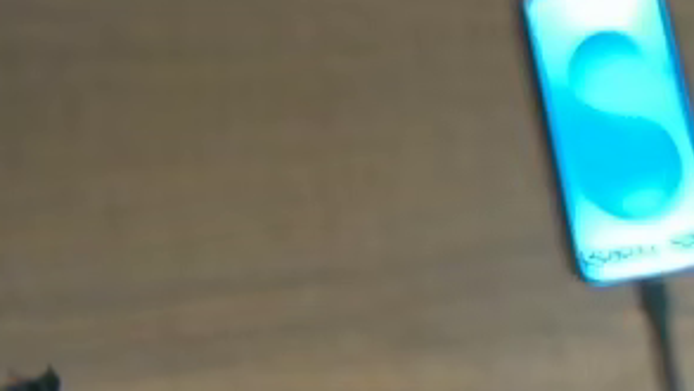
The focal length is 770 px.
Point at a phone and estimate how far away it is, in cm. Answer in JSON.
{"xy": [626, 145], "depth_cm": 39.9}
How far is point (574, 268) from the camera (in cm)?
39.4
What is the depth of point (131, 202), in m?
0.389
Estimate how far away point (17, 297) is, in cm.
37.6
